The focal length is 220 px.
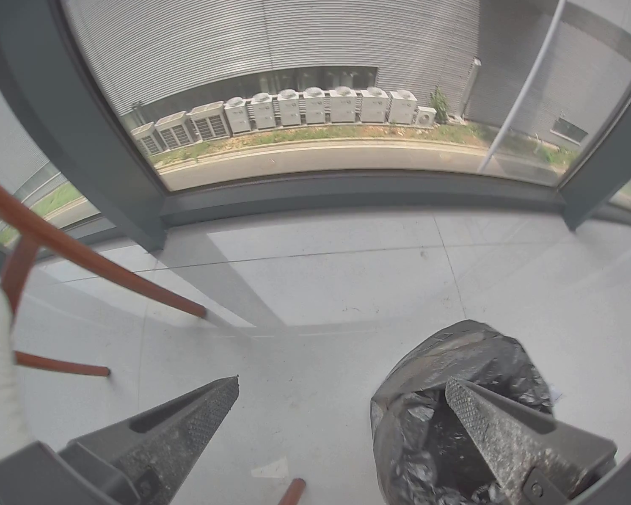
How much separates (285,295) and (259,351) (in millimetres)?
133

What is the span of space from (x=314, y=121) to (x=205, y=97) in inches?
9.05

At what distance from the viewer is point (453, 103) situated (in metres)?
0.381

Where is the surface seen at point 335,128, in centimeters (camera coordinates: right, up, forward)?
(4.1, 27.8, 46.0)

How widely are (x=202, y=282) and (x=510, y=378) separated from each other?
60.5 centimetres

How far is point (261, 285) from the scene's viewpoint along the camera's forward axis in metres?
0.493

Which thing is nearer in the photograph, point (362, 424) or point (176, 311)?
point (362, 424)

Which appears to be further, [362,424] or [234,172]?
[234,172]

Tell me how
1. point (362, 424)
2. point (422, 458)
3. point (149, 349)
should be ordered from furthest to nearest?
point (149, 349), point (362, 424), point (422, 458)

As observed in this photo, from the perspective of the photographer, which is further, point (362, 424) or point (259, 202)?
point (259, 202)

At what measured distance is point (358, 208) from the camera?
0.582 metres

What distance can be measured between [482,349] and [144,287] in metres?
0.451

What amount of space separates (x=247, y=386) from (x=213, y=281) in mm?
255

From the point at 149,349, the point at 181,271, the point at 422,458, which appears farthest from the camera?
the point at 181,271

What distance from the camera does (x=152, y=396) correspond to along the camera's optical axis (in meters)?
0.373

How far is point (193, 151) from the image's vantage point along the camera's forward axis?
0.482 metres

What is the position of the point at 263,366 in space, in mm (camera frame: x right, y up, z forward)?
(-108, -227, 405)

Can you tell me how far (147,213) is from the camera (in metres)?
0.499

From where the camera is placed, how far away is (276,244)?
54.3 centimetres

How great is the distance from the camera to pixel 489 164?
0.515 metres

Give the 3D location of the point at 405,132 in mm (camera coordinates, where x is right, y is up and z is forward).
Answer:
(204, 287, 461)

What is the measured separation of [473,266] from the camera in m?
0.482

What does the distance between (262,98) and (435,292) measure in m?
0.557
